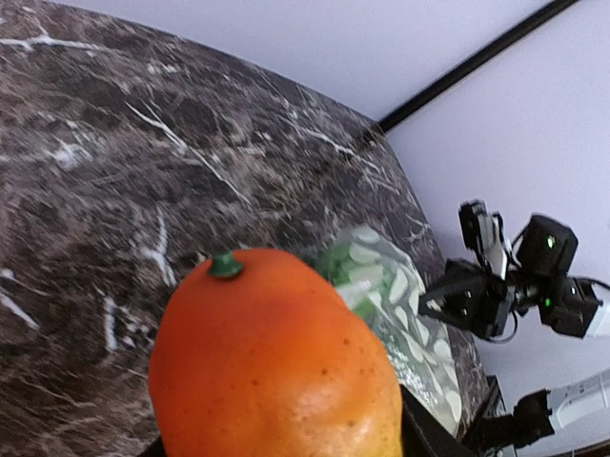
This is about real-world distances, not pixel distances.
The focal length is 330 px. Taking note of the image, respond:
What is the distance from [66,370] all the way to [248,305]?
18.0 centimetres

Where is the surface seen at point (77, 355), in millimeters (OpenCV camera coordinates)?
(-143, 82, 169)

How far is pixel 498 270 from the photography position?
313 mm

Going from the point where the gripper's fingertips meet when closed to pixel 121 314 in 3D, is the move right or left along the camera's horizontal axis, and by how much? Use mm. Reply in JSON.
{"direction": "left", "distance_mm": 127}

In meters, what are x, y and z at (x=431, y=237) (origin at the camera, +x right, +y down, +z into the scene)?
(0.301, 0.017, 0.691)

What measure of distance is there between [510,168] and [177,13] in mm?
749

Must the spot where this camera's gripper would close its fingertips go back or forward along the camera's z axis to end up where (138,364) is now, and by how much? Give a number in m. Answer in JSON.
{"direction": "forward", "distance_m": 0.104}

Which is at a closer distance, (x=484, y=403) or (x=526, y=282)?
(x=526, y=282)

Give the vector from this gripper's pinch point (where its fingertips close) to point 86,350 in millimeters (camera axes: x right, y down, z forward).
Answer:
(-141, 26, 82)

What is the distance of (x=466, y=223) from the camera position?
1.071ft

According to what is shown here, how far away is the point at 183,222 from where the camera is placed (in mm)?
278

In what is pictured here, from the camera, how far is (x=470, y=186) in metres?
0.723

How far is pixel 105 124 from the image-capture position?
0.849ft

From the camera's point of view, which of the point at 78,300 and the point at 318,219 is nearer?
the point at 78,300

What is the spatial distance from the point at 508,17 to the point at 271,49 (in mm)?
586

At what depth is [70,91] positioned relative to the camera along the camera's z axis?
0.793 feet

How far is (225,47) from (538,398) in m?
0.818

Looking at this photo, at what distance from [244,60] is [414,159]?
1.764ft

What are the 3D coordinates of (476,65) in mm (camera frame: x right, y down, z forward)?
(458, -421, 676)

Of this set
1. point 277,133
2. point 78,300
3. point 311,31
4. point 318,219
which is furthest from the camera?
point 311,31

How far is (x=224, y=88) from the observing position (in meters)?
0.411

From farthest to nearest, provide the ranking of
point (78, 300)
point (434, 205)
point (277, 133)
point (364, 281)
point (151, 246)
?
point (434, 205)
point (277, 133)
point (364, 281)
point (151, 246)
point (78, 300)

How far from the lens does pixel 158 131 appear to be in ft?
0.987

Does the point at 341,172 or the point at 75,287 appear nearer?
the point at 75,287

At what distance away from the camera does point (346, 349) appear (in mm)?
64

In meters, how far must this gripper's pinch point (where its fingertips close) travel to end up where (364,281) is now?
0.188

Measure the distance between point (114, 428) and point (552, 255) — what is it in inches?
17.87
